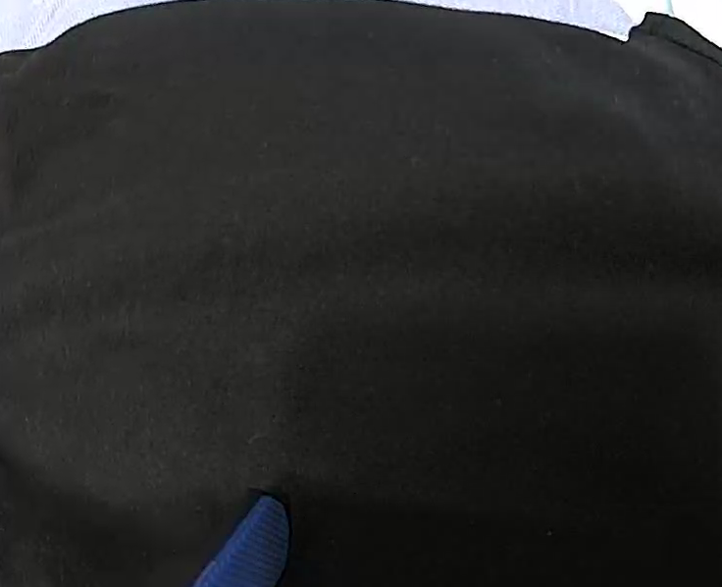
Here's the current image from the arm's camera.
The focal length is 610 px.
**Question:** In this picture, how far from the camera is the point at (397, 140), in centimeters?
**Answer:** 13.6 cm

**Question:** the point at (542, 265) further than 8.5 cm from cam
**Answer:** Yes

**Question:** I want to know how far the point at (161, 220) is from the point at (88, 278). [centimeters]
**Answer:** 2.3 cm

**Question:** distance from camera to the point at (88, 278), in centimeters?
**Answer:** 13.6 cm

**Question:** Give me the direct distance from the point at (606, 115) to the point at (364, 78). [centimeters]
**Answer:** 6.1 cm

